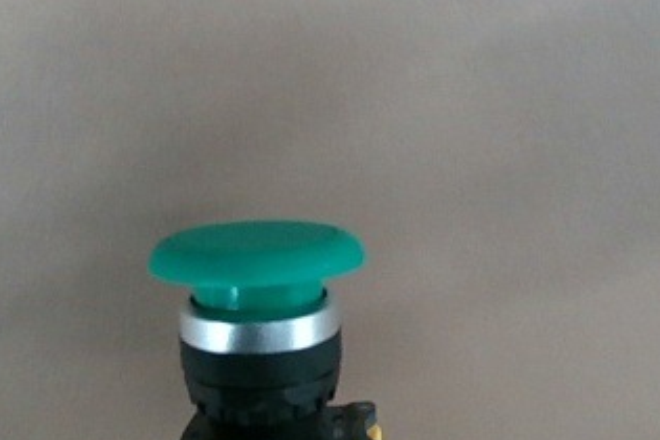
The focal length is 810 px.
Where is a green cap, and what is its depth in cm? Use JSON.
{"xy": [260, 271], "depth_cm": 13.8}
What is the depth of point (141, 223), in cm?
25.3
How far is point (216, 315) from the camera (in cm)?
14.1
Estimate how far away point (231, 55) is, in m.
0.236
